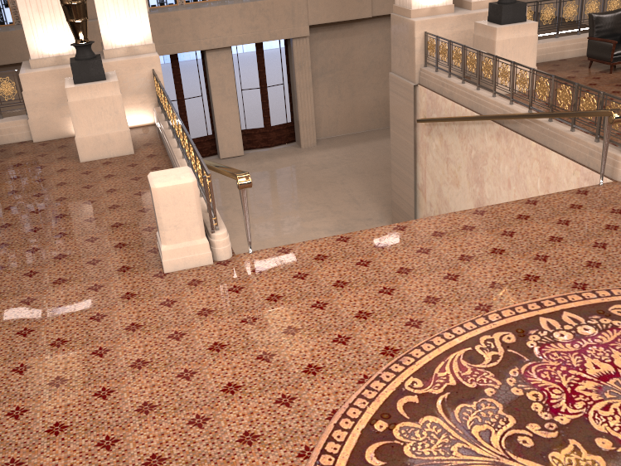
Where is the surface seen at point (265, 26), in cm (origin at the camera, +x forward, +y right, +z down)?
(1757, -106, -482)

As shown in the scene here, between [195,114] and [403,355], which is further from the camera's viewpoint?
[195,114]

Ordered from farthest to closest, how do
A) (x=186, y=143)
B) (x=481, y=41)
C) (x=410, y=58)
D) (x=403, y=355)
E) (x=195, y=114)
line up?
1. (x=195, y=114)
2. (x=410, y=58)
3. (x=481, y=41)
4. (x=186, y=143)
5. (x=403, y=355)

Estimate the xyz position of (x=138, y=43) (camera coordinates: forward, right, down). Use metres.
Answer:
(10.77, -2.50, -2.73)

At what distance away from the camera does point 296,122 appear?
19.1 meters

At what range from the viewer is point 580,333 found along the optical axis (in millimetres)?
5125

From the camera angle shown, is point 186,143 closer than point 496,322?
No

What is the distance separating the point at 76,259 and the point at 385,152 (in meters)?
12.3

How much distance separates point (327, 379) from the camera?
483cm

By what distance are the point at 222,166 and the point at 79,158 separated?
9.92 ft

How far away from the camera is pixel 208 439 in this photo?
436 centimetres

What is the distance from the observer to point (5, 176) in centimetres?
927

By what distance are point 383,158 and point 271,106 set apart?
3.25 m

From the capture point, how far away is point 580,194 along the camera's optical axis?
24.2 feet

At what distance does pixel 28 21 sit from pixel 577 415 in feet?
29.5

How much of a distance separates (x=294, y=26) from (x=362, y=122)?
3.39m

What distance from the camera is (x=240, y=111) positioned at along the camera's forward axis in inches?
738

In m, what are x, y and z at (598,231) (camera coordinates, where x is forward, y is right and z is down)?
(6.57, 2.56, -0.01)

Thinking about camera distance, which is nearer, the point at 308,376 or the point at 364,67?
the point at 308,376

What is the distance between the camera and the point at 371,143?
62.3ft

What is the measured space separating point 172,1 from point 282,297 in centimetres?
1358

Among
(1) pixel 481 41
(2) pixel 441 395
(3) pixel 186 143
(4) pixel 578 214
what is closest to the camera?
(2) pixel 441 395

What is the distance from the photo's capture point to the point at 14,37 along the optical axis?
16.2 meters
